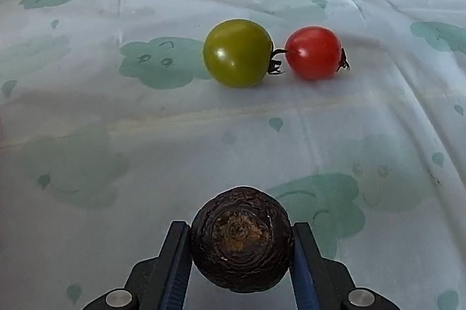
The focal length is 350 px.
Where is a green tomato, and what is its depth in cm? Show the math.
Pixel: (238, 48)
Opposite edges: (233, 87), (241, 19)
Size in the image = sqrt((241 - 233)^2 + (87 - 19)^2) = 68 px
Actual size ≈ 3.6 cm
Depth = focal length * actual size / size in the image = 350 * 3.6 / 68 = 18.5 cm
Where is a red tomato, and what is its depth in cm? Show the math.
Pixel: (314, 50)
Opposite edges: (305, 27), (323, 78)
Size in the image = sqrt((323 - 305)^2 + (78 - 27)^2) = 54 px
Actual size ≈ 3.0 cm
Depth = focal length * actual size / size in the image = 350 * 3.0 / 54 = 19.4 cm
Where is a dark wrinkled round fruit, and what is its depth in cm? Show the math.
Pixel: (241, 237)
Opposite edges: (190, 240), (292, 240)
Size in the image = 292 - 190 = 102 px
Actual size ≈ 3.1 cm
Depth = focal length * actual size / size in the image = 350 * 3.1 / 102 = 10.6 cm
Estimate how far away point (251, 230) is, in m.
0.10
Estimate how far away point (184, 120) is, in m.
0.18
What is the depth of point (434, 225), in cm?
14.8
